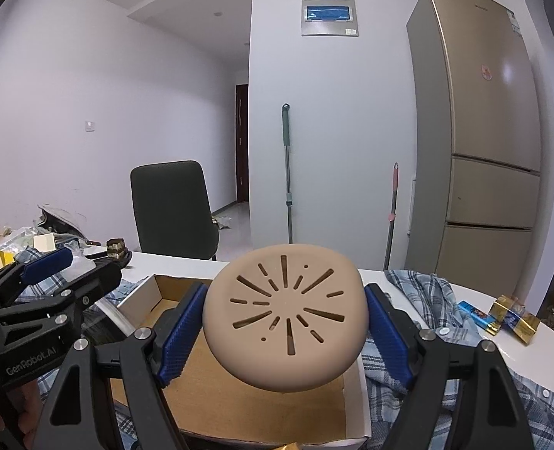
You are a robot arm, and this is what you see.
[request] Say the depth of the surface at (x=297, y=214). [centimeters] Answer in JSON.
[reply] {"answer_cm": 135.2}
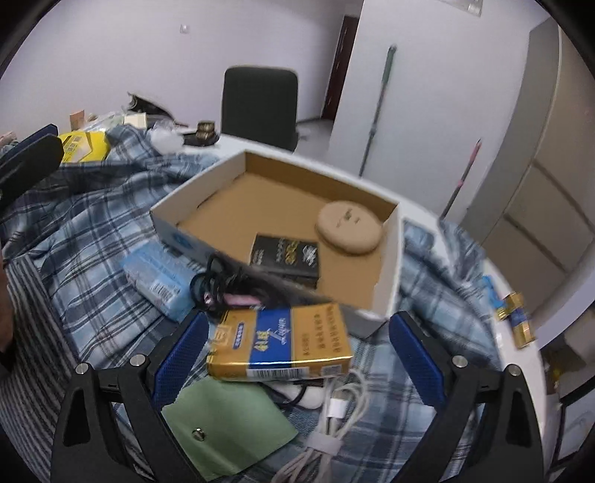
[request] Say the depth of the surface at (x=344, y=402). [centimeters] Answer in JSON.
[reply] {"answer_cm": 13.4}
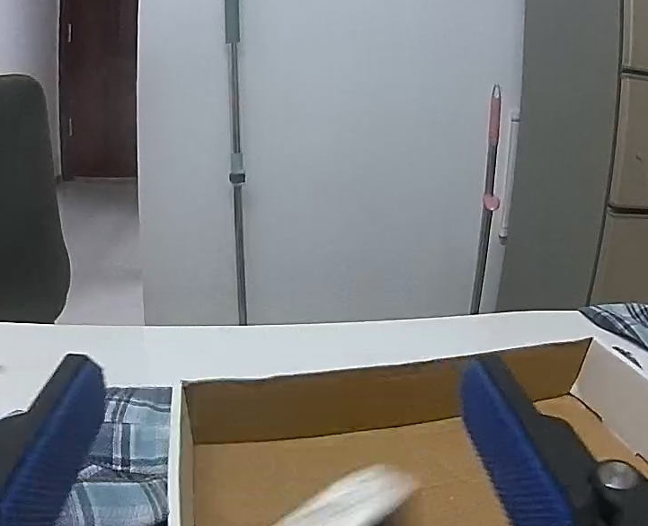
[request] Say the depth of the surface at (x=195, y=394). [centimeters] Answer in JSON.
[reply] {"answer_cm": 25.0}
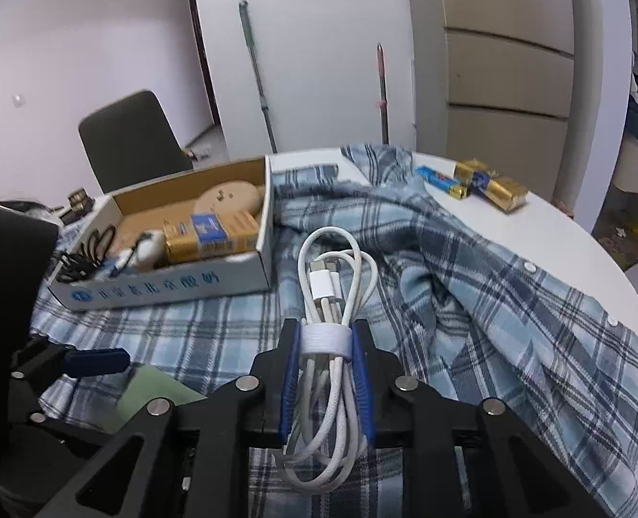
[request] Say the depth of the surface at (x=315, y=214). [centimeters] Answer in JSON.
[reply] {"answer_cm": 26.3}
